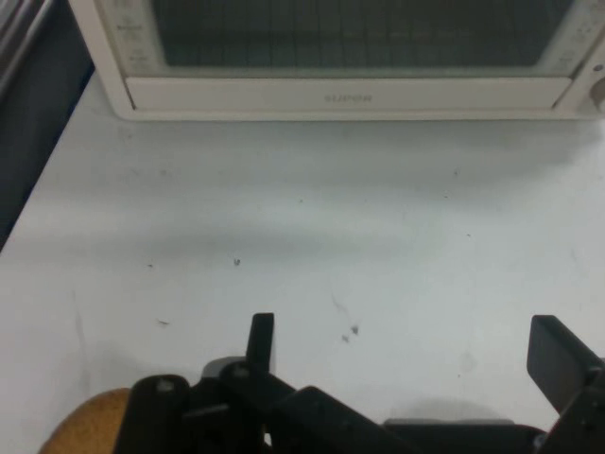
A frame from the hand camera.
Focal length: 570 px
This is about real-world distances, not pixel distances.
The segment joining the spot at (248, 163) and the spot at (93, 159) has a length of 15.1 cm.
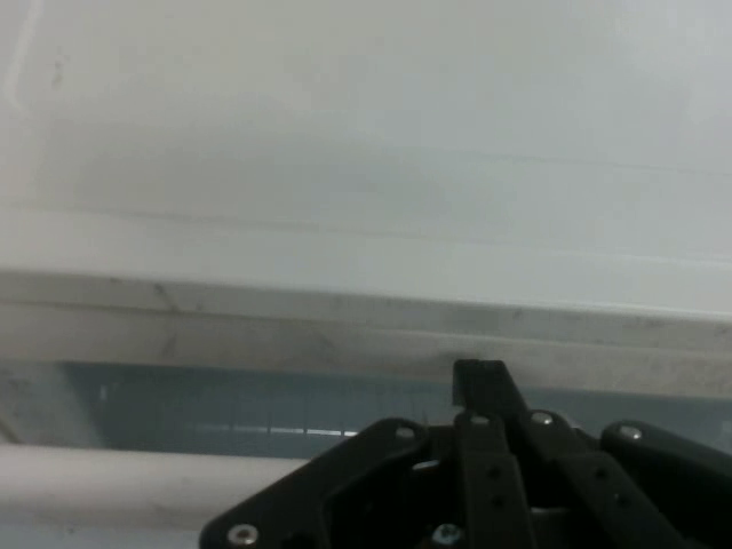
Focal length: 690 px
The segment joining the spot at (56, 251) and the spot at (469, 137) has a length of 12.1 cm.
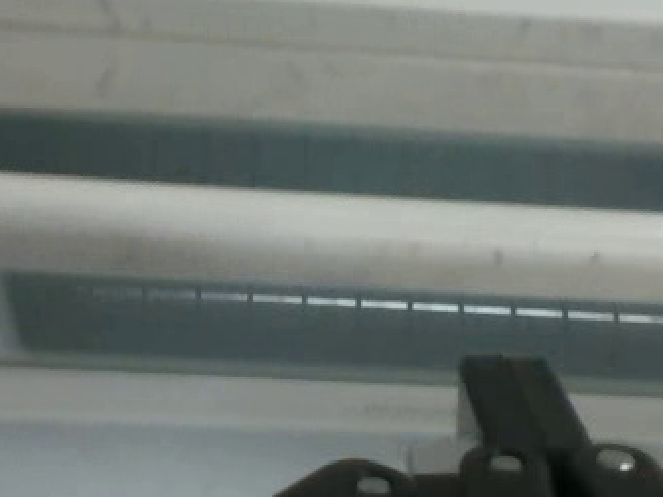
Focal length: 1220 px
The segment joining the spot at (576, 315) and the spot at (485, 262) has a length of 23.8 cm.
